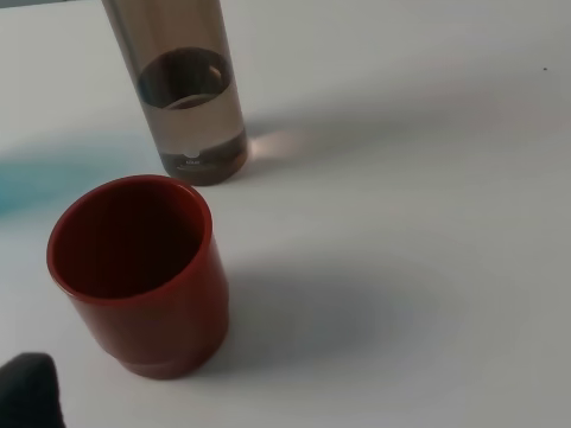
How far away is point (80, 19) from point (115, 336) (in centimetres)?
36.3

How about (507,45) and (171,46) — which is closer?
(171,46)

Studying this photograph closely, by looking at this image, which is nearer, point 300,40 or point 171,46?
point 171,46

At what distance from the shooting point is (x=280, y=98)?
21.60 inches

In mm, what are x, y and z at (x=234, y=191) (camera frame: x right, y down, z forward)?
(-35, -15, 491)

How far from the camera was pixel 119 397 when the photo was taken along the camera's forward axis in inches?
15.88

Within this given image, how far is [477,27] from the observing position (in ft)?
1.919

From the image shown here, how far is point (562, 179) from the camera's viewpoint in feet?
1.557

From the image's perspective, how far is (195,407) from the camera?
0.396 meters

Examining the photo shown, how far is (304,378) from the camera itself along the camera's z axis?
1.311ft

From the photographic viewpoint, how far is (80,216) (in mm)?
377

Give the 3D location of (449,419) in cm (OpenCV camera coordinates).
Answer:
(8.5, 10.7, 37.9)

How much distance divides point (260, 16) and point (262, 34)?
2.8 centimetres

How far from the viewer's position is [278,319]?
0.425 m

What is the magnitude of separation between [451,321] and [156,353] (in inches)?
6.52

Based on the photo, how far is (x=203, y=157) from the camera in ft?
1.562

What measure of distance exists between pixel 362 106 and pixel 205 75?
0.489 ft

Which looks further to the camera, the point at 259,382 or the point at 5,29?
the point at 5,29

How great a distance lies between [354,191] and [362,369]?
0.427 ft

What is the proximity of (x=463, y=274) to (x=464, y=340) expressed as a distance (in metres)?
0.045

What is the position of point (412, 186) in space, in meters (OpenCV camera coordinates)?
(0.085, -0.018, 0.481)
